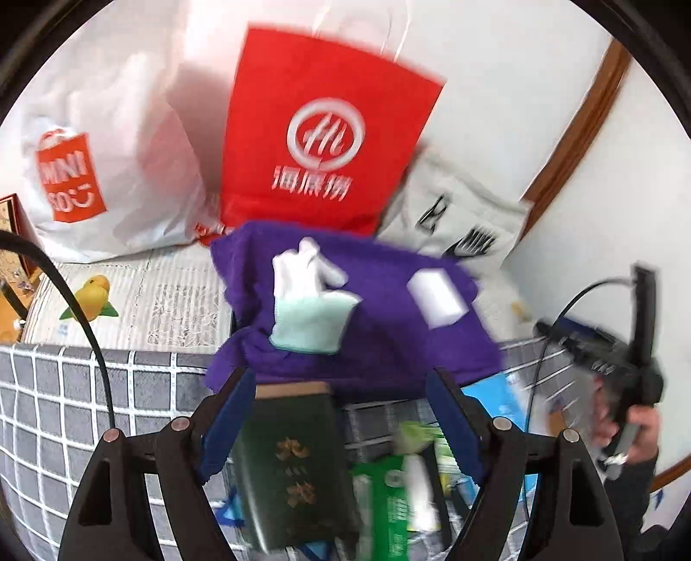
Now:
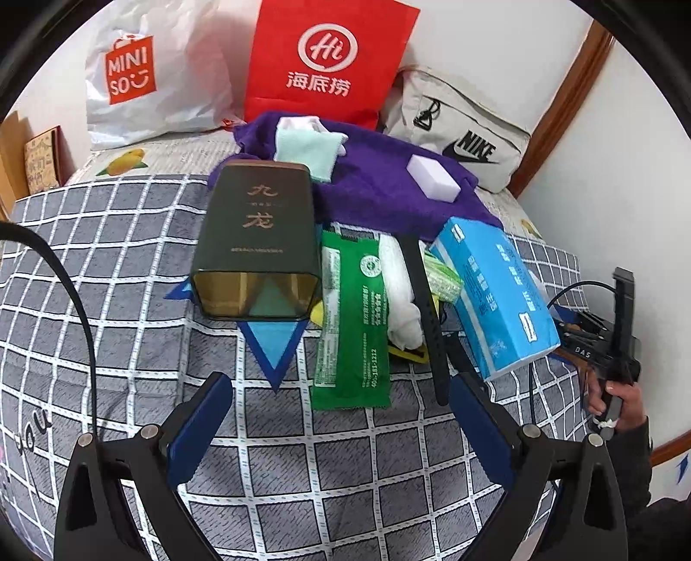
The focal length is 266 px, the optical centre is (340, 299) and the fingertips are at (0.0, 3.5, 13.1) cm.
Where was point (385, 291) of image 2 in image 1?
[407, 495]
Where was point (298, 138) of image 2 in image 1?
[301, 313]
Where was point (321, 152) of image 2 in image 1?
[328, 324]
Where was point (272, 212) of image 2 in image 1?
[310, 480]
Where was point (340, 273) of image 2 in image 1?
[370, 498]
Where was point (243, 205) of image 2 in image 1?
[279, 475]
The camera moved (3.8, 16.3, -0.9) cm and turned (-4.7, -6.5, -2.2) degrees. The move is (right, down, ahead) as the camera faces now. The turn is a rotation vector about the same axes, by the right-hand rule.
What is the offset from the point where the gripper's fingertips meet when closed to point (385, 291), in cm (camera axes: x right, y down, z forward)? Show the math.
Match in image 1: (407, 495)
Lens distortion: too large to triangulate
Depth by eye ≈ 19.0 cm
Right of the camera = (x - centre x) * depth / focal length = (385 - 340) * 19.0 / 266 = 3.2 cm
Down from the camera = (y - centre y) * depth / focal length = (291 - 299) * 19.0 / 266 = -0.6 cm
From the fingertips = (right, down, depth) - fingertips = (3.2, -0.6, 19.0) - (0.0, 3.5, 13.1) = (3.2, -4.1, 5.9) cm
Would the fingertips close on that exact spot? no
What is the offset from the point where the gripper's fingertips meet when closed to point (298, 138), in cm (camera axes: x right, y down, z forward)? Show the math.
Match in image 1: (301, 313)
Lens distortion: too large to triangulate
Depth by eye ≈ 24.3 cm
Right of the camera ≈ -4.5 cm
Down from the camera ≈ -17.2 cm
From the fingertips = (right, down, depth) - fingertips = (-4.5, -17.2, 24.3) - (0.0, 3.5, 13.1) = (-4.5, -20.7, 11.2) cm
Would the fingertips close on that exact spot? no
